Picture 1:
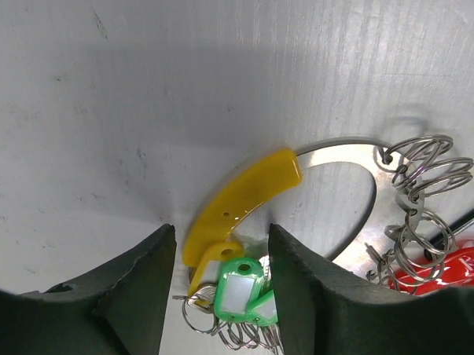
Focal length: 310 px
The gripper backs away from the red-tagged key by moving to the left.
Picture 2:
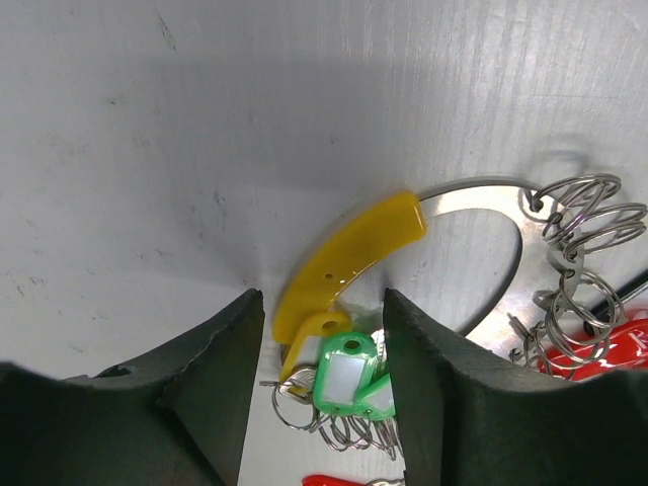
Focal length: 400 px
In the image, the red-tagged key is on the right.
